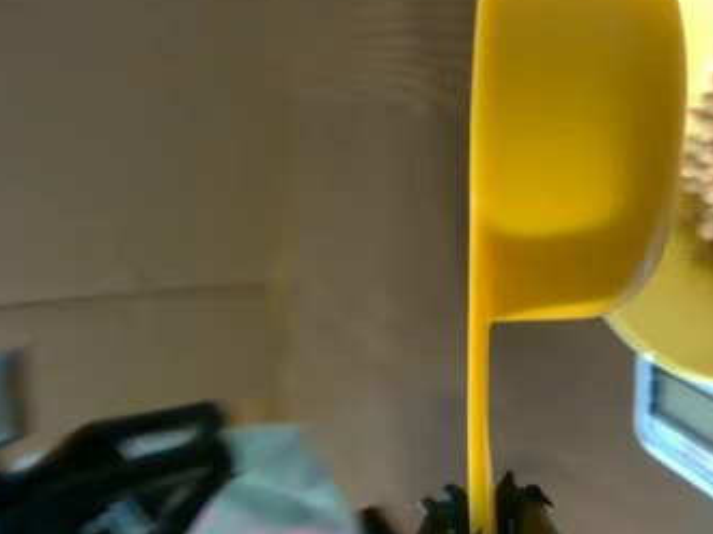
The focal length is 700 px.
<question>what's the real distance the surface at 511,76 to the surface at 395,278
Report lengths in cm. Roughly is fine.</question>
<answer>49 centimetres</answer>
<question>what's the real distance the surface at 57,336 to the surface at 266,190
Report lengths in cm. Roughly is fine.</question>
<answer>31 centimetres</answer>
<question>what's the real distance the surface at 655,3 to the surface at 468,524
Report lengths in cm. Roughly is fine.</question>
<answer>8 centimetres</answer>
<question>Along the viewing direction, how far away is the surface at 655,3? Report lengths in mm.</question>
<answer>101 millimetres</answer>
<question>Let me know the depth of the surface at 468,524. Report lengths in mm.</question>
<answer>86 millimetres</answer>
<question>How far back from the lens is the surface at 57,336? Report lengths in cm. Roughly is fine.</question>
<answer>92 centimetres</answer>
